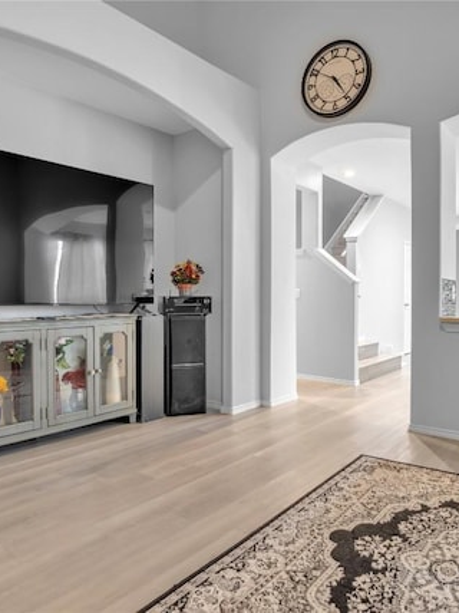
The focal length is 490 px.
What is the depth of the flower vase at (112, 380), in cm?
386.9
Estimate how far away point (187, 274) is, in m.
4.281
